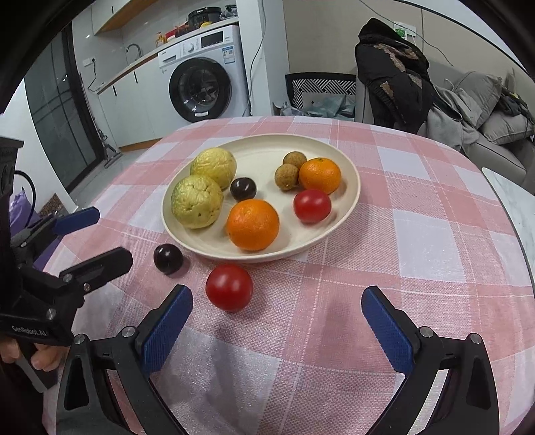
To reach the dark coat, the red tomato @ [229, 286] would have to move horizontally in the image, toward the right.
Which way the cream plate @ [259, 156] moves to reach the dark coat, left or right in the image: right.
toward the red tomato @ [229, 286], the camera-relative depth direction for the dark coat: closer
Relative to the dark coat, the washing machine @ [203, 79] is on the left in the image.
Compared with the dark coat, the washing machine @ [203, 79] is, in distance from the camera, farther.
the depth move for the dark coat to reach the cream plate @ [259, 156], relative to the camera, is closer
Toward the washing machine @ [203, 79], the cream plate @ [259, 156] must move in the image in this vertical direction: up.
